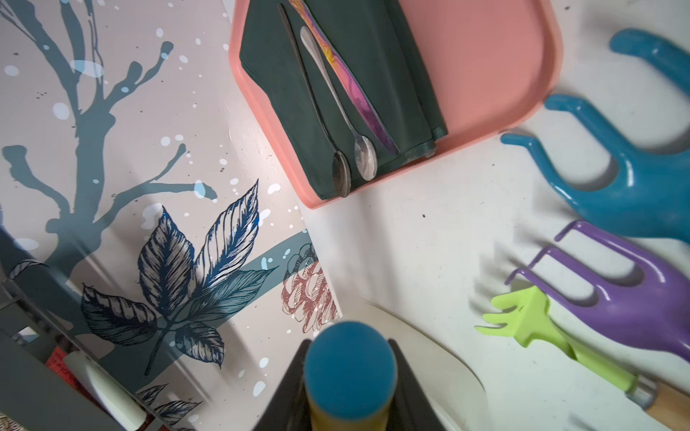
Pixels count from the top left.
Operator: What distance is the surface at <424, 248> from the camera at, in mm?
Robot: 280 millimetres
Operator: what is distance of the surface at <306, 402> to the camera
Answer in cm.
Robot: 6.9 centimetres
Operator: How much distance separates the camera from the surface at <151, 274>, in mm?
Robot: 419 millimetres
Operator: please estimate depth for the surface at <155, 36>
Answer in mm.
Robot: 365 millimetres
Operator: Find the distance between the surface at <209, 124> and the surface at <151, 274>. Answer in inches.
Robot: 10.4 inches
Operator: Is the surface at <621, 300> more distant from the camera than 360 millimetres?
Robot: nope
